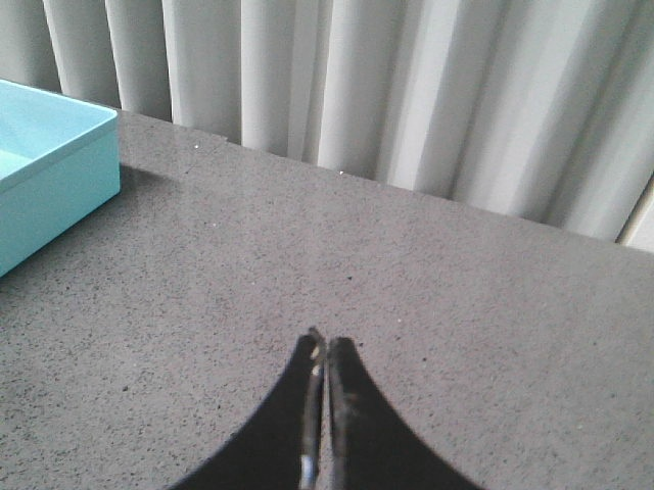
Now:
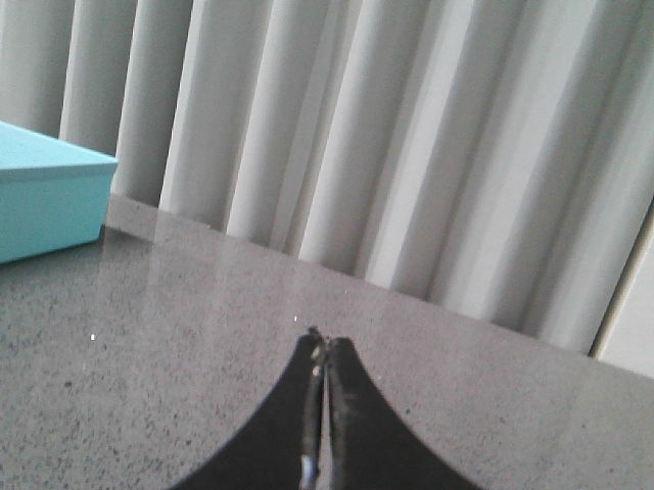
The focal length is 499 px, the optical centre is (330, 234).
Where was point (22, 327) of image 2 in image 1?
[75, 326]
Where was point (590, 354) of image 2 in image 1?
[619, 239]
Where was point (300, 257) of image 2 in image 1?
[320, 165]
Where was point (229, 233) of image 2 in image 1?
[246, 144]
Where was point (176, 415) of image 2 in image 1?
[219, 406]
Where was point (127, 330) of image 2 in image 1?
[165, 310]
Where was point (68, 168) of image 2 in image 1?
[70, 147]
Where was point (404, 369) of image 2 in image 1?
[423, 304]
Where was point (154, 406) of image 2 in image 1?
[200, 399]
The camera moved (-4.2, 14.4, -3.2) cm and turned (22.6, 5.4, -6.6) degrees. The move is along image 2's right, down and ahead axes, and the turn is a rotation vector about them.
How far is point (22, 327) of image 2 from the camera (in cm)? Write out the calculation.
Match in image 1: (75, 326)
Lens distortion: small
Corrected for the turn = (75, 326) rotated by (-22.6, -5.4, 6.6) degrees = (-61, 529)
Shift in y = 529 - 327 = 202 px
Pixels from centre = 529 - 234 = 295 px
Depth = (focal length · move down - pixels from centre · move ahead) / shift = (499 · 14.4 - 295 · (-3.2)) / 202 = (7185.6 - (-944)) / 202 = 8129.6 / 202 = 40.2 cm
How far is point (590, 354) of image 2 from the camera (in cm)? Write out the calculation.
Match in image 1: (619, 239)
Lens distortion: small
Corrected for the turn = (619, 239) rotated by (-22.6, -5.4, 6.6) degrees = (569, 475)
Shift in y = 475 - 354 = 121 px
Pixels from centre = 475 - 234 = 241 px
Depth = (focal length · move down - pixels from centre · move ahead) / shift = (499 · 14.4 - 241 · (-3.2)) / 121 = (7185.6 - (-771.2)) / 121 = 7956.8 / 121 = 65.8 cm
